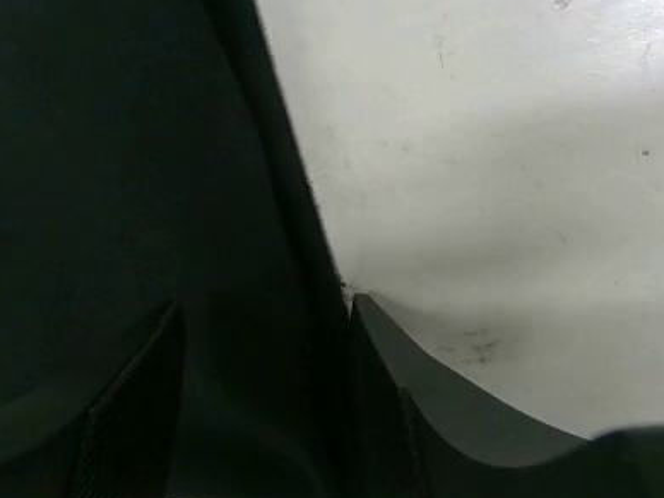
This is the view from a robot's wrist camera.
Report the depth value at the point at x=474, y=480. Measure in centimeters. about 6 centimeters
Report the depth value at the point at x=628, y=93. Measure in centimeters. about 11 centimeters
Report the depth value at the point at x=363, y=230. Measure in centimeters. about 15 centimeters
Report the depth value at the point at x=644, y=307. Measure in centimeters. about 12 centimeters
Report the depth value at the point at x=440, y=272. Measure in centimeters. about 14 centimeters
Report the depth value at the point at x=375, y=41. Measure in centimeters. about 13 centimeters
